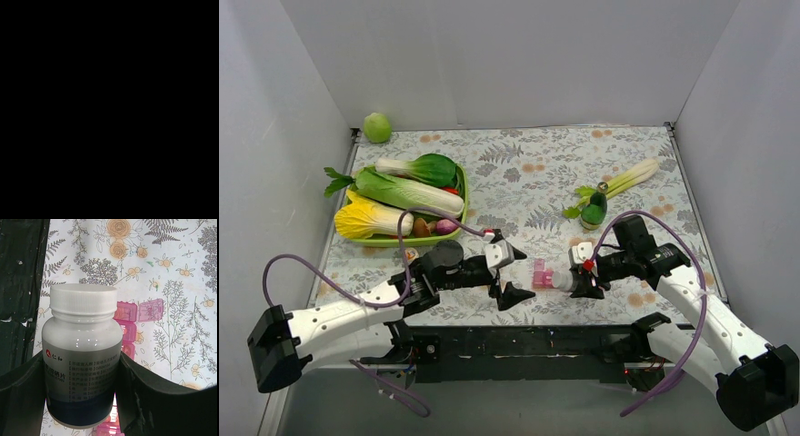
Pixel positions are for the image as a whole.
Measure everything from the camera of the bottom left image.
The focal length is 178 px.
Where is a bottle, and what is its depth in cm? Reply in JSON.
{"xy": [81, 355], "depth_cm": 9.2}
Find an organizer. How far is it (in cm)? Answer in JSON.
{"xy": [137, 315], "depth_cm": 24.9}
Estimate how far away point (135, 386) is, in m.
0.084
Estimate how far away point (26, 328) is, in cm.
26.4
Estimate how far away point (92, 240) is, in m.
0.286
